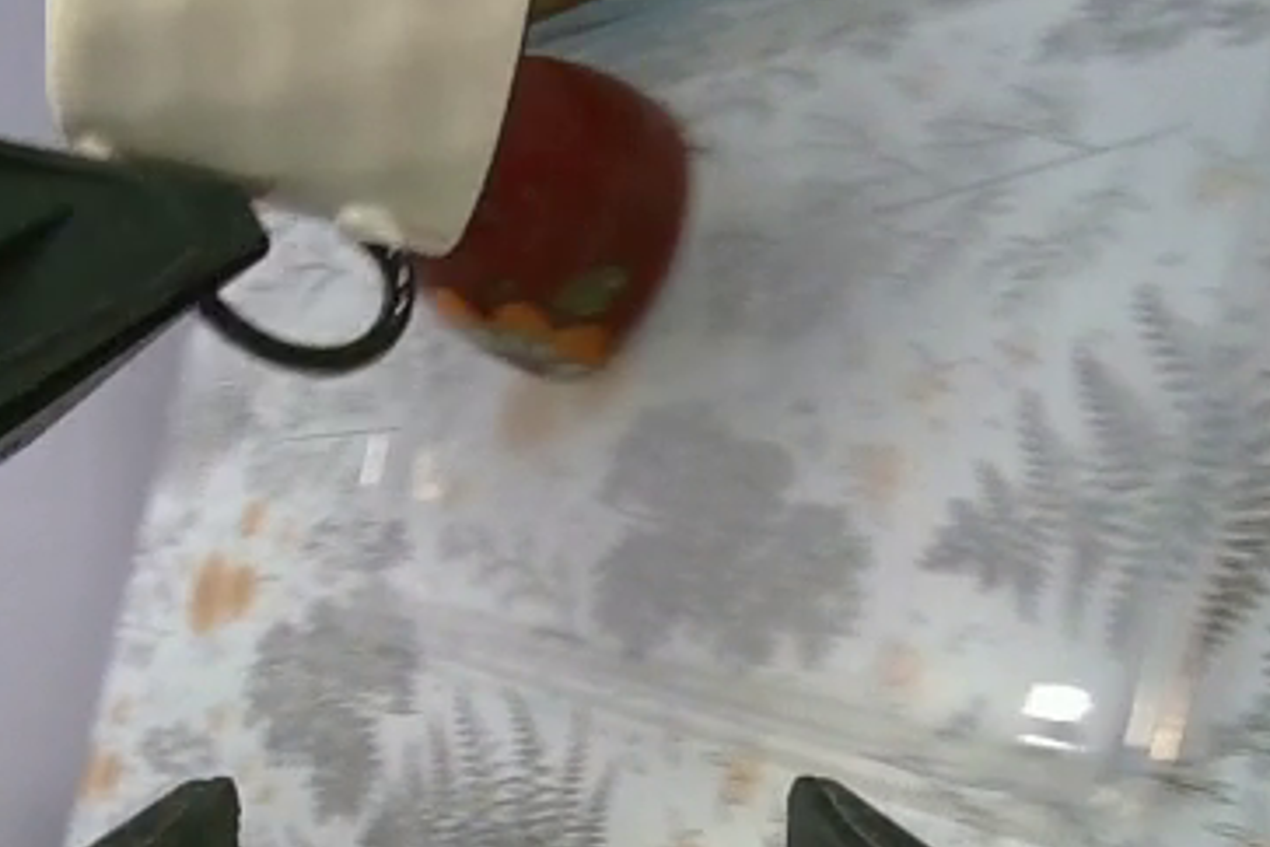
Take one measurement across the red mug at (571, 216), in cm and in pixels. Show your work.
True size: about 10.3 cm
Endpoints: (504, 356), (633, 88)
Size in pixels = sqrt((633 - 504)^2 + (356 - 88)^2) = 297 px
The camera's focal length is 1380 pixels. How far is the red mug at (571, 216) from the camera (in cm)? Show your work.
Distance from the camera = focal length * true size / size in pixels = 1380 * 10.3 / 297 = 47.9 cm
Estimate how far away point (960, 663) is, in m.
0.36
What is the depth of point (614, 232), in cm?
46.5
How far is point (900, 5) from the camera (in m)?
0.42
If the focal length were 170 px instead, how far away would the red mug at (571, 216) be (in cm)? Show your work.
Distance from the camera = focal length * true size / size in pixels = 170 * 10.3 / 297 = 5.9 cm
